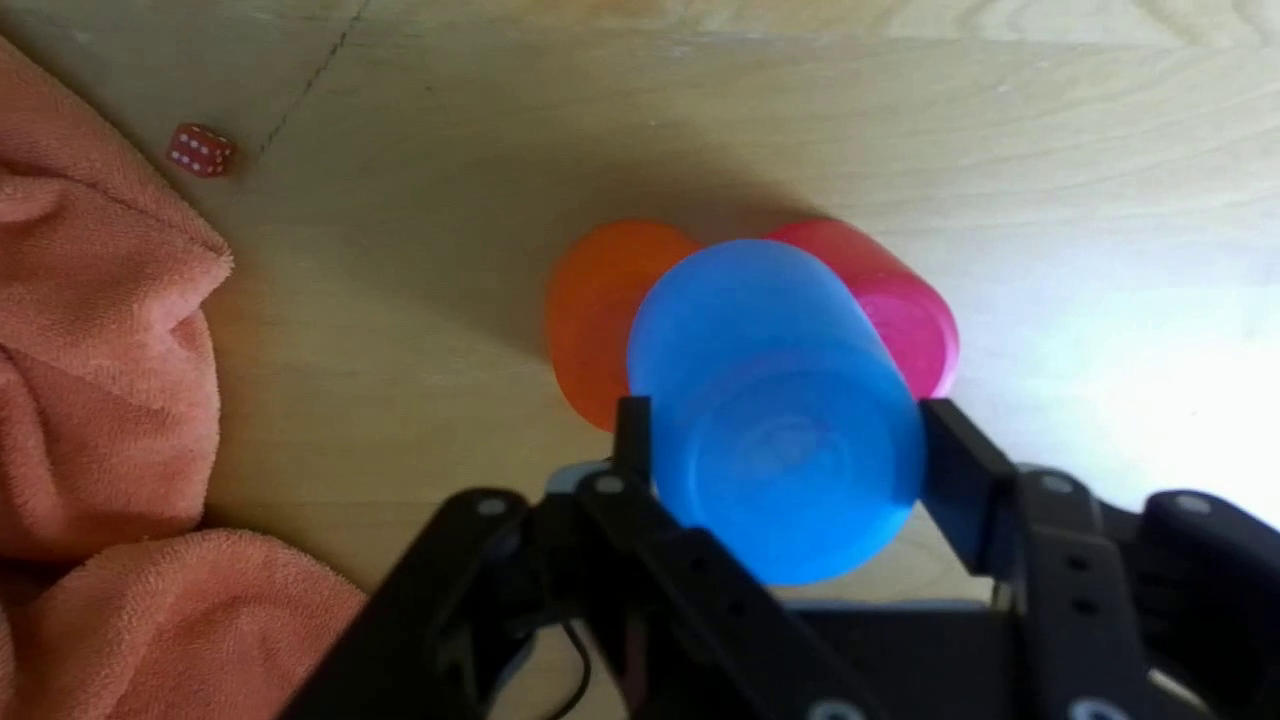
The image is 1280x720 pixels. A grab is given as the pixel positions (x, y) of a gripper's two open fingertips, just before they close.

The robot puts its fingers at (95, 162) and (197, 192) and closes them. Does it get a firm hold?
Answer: No

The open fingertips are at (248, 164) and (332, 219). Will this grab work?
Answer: No

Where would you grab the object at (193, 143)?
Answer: [[152, 121], [265, 182]]

